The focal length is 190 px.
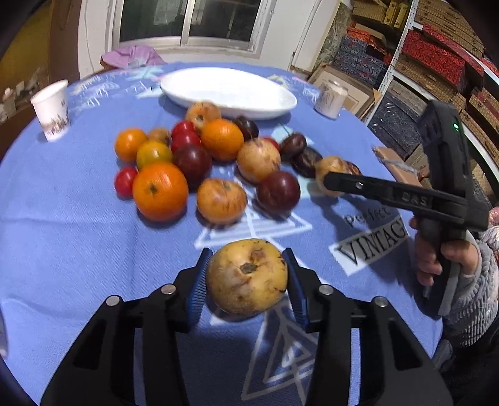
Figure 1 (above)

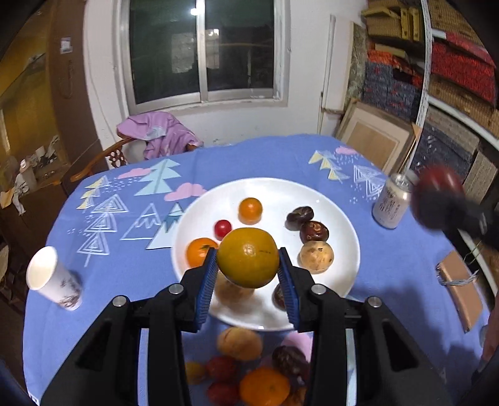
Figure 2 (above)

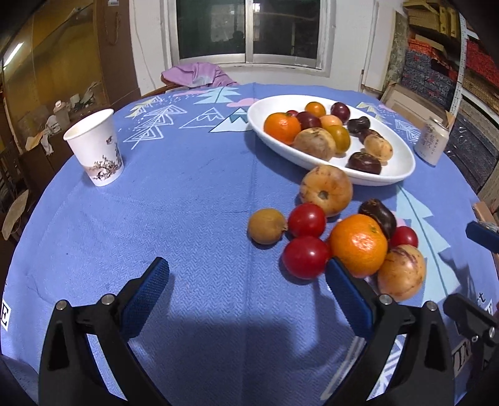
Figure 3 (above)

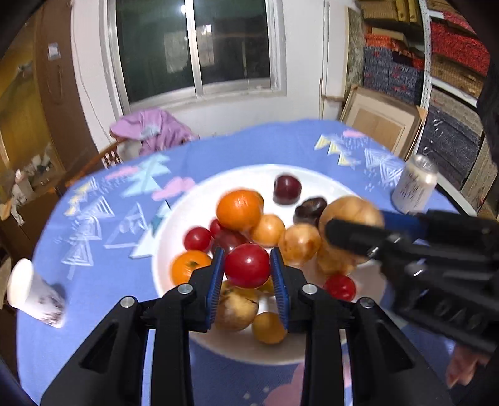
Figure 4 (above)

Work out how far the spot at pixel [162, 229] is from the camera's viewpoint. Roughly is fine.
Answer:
approx. 8 in
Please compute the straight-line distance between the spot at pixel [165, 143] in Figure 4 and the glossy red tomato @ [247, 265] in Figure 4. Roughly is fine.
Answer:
approx. 35 in
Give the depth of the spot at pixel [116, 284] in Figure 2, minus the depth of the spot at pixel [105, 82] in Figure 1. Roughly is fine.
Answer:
-4 in
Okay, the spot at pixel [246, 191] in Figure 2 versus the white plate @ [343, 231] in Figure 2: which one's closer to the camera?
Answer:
the white plate @ [343, 231] in Figure 2
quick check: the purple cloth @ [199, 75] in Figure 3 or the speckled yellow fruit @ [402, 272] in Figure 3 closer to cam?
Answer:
the speckled yellow fruit
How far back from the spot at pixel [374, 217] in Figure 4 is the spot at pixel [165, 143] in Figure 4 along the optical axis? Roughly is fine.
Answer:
approx. 29 in
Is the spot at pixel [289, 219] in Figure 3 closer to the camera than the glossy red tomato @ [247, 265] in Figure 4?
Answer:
no
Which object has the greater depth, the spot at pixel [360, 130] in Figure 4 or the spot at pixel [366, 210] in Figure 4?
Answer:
the spot at pixel [360, 130] in Figure 4
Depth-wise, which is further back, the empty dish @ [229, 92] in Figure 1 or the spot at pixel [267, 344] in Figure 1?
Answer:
the empty dish @ [229, 92] in Figure 1
